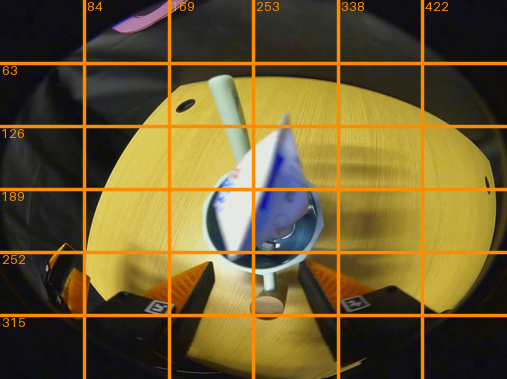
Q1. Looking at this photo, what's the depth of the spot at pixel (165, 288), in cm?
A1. 8

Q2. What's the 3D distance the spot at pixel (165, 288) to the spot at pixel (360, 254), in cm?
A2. 21

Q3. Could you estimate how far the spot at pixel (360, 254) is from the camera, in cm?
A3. 17

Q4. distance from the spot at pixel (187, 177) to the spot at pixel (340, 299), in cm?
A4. 28

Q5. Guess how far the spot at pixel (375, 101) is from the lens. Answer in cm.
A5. 25

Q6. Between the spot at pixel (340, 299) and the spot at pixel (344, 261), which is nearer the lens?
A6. spot at pixel (340, 299)

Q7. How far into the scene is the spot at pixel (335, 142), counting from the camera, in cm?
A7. 24

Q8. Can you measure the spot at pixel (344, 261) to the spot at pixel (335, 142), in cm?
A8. 20

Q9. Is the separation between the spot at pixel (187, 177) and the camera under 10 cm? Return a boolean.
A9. false

